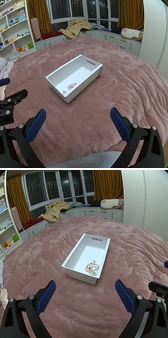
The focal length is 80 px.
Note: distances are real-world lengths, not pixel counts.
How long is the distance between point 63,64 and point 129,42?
5.196ft

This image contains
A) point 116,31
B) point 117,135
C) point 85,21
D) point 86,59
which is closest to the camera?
point 117,135

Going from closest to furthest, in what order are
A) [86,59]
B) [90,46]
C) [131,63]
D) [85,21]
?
[86,59] → [131,63] → [90,46] → [85,21]

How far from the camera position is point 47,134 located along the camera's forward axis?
10.98 inches

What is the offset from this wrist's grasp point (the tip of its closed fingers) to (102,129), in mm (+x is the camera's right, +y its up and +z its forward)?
(89, -150, 160)

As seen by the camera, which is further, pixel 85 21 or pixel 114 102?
pixel 85 21

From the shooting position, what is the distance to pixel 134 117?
0.992 ft

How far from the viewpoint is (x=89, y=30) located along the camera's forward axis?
1.844 m

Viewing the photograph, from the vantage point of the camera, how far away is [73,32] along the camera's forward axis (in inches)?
63.80

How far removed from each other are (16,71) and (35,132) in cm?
102.6

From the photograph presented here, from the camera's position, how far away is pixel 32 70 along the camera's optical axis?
0.574m

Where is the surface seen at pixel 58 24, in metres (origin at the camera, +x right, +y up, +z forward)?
(-0.708, 1.765, 1.779)

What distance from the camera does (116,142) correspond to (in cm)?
23.9

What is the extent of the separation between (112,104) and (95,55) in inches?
19.78

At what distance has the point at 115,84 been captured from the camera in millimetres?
468

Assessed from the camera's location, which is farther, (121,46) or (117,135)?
(121,46)

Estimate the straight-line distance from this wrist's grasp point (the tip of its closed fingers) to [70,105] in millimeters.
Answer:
282

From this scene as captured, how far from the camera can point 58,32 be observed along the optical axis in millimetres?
1527

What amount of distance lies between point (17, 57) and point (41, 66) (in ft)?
2.989

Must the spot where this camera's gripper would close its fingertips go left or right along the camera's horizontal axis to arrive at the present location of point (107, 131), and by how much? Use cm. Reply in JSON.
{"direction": "right", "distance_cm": 10.9}

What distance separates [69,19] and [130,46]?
73.69 inches

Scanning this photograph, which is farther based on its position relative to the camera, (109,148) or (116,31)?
(116,31)

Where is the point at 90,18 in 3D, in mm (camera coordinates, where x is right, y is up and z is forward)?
(264, 2338, 2096)

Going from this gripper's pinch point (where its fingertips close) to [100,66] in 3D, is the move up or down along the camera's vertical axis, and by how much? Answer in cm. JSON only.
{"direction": "up", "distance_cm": 13.8}

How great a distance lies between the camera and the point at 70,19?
1.803m

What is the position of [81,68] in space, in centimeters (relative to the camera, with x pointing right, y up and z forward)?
(-1.7, 12.0, 58.9)

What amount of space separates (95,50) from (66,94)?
0.620 m
